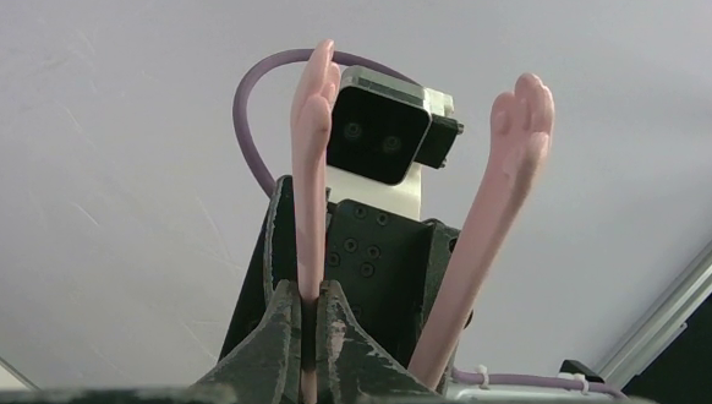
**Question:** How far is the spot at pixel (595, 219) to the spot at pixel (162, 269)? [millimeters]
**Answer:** About 590 mm, straight-line.

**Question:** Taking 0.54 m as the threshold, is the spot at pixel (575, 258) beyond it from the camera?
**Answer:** yes

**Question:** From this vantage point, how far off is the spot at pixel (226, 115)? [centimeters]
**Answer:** Its depth is about 66.6 cm.

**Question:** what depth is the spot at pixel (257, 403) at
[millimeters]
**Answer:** I'd estimate 68 mm.

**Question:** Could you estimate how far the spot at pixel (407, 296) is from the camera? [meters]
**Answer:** Close to 0.218 m.

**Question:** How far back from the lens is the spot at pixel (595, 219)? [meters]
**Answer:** I'd estimate 0.755 m.

